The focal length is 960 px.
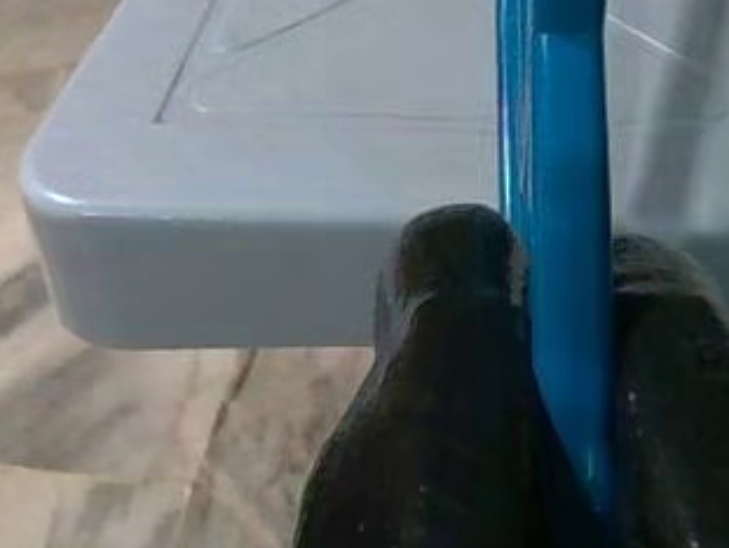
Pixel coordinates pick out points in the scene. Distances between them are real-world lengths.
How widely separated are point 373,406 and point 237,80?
0.586ft

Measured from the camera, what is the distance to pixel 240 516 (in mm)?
1019

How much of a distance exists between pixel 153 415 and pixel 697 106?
975mm

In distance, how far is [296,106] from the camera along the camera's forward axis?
0.739 feet

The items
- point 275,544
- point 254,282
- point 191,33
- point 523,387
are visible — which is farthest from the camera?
point 275,544

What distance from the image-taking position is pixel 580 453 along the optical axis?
6.7 cm

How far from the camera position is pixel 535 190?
0.239ft

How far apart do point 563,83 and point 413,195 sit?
0.126 metres

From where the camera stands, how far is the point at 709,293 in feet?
0.248

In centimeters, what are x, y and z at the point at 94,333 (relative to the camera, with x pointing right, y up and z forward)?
(-6.2, -1.4, 23.1)

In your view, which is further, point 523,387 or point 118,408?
point 118,408

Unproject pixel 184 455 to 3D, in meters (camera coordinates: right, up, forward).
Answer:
(-0.193, -0.197, 1.076)

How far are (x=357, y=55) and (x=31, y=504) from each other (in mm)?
932

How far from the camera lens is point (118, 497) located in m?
1.051

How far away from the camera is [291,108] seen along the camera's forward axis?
0.736ft

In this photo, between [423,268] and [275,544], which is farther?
[275,544]

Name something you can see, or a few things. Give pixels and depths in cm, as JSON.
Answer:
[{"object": "bar", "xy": [552, 3], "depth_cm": 7.4}]

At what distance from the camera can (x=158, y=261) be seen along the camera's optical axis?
0.213 meters
